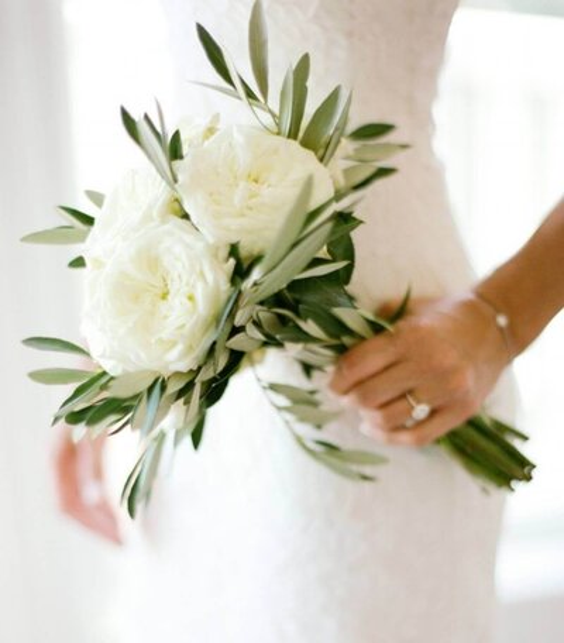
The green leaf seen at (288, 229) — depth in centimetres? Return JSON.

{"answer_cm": 101.2}

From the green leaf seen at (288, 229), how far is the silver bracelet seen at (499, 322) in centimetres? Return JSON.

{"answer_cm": 24.9}

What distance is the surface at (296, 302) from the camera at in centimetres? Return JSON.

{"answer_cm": 109.3}

